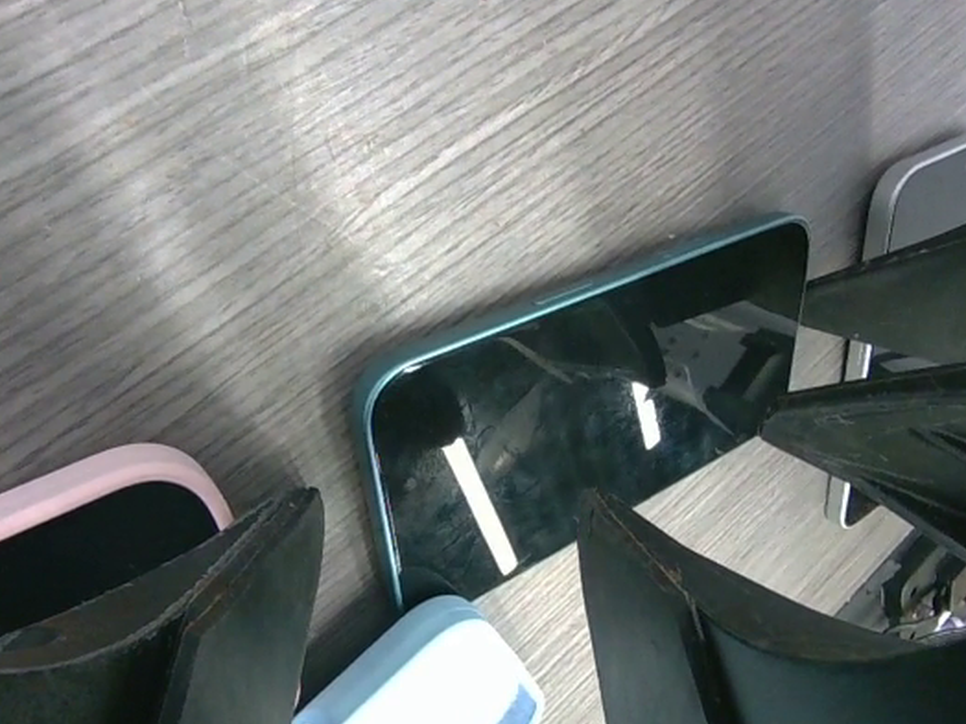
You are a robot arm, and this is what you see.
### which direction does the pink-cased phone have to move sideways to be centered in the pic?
right

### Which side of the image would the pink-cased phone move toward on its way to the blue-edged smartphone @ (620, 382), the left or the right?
right

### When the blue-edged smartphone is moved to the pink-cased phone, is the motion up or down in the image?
down

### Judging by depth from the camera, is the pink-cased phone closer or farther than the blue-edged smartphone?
closer

